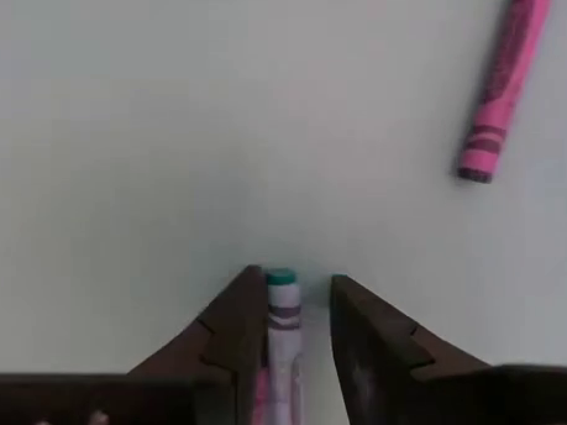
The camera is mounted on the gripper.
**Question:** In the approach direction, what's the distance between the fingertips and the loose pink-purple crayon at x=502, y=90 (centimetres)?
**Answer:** 0.8cm forward.

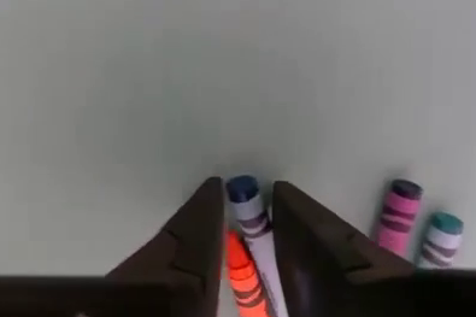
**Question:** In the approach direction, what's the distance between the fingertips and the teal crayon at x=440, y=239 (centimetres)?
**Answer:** 1.2cm forward.

